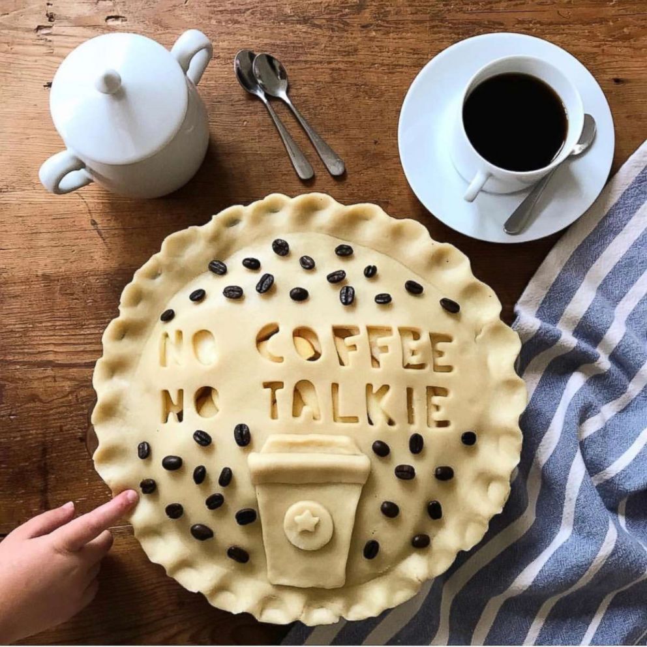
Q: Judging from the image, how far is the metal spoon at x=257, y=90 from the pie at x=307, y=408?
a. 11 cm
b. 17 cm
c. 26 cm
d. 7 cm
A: c. 26 cm
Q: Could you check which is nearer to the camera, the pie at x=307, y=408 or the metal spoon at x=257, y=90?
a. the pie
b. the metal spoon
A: a. the pie
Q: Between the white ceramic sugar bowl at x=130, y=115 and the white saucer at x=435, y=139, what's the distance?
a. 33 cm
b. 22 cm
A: b. 22 cm
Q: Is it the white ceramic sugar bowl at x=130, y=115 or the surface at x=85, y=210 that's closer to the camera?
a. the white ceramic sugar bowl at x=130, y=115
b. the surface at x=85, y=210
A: a. the white ceramic sugar bowl at x=130, y=115
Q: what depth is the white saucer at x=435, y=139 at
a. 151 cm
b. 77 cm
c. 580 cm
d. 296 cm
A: b. 77 cm
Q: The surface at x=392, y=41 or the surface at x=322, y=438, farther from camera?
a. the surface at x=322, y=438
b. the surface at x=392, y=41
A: b. the surface at x=392, y=41
